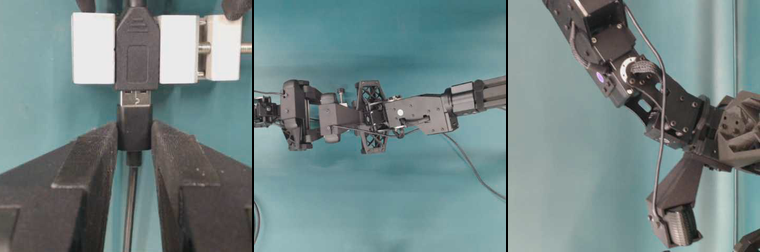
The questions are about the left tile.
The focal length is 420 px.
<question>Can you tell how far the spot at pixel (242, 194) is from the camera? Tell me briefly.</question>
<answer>The spot at pixel (242, 194) is at a depth of 8 centimeters.</answer>
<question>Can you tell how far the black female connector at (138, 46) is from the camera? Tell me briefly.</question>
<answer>The black female connector at (138, 46) is at a depth of 16 centimeters.</answer>
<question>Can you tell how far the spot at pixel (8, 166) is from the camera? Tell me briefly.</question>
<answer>The spot at pixel (8, 166) is at a depth of 17 centimeters.</answer>
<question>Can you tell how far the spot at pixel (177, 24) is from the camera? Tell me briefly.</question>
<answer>The spot at pixel (177, 24) is at a depth of 16 centimeters.</answer>
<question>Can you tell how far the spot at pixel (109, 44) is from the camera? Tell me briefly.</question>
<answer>The spot at pixel (109, 44) is at a depth of 16 centimeters.</answer>
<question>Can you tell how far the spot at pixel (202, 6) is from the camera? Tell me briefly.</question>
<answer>The spot at pixel (202, 6) is at a depth of 17 centimeters.</answer>
